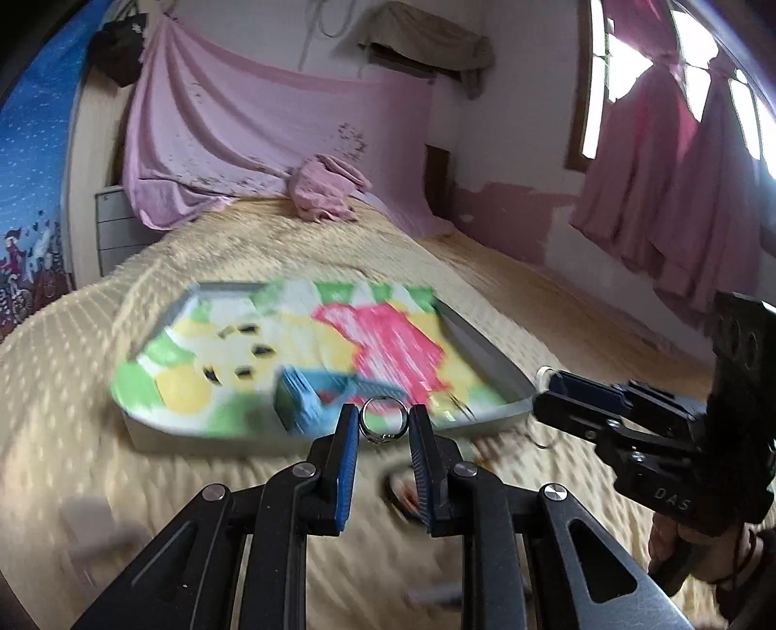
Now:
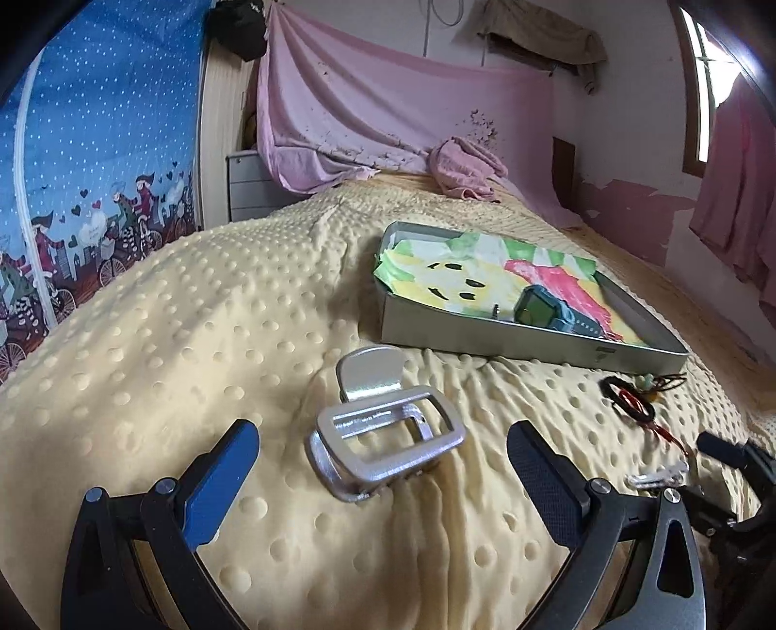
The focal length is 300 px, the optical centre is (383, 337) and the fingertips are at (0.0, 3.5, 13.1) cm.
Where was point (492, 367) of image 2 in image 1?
[239, 475]
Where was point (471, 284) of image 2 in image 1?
[258, 353]
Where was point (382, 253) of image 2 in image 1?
[158, 335]
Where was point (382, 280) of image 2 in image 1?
[118, 395]
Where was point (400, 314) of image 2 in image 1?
[136, 431]
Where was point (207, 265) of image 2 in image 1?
[21, 373]
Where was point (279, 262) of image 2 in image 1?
[73, 361]
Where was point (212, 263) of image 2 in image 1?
[24, 371]
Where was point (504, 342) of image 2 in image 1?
[248, 447]
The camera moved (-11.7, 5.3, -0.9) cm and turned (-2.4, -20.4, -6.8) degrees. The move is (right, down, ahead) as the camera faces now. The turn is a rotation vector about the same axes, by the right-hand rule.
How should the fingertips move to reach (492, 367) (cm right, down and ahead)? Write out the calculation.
Same point in image 1: (239, 475)
Lens distortion: too large to triangulate
Estimated depth ≈ 19.4 cm
Right of the camera ≈ 7.4 cm
Down from the camera ≈ 2.0 cm
From the fingertips = (right, down, depth) − fingertips = (7.4, 2.0, 19.4) − (0.0, 3.5, 13.1) = (7.4, -1.5, 6.3) cm
Between the fingers? no
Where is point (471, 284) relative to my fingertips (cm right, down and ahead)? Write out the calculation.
Same point in image 1: (258, 353)
Lens distortion: too large to triangulate
Estimated depth ≈ 31.4 cm
Right of the camera ≈ 9.6 cm
Down from the camera ≈ -5.8 cm
From the fingertips = (right, down, depth) − fingertips = (9.6, -5.8, 31.4) − (0.0, 3.5, 13.1) = (9.6, -9.3, 18.3) cm
Between the fingers? no
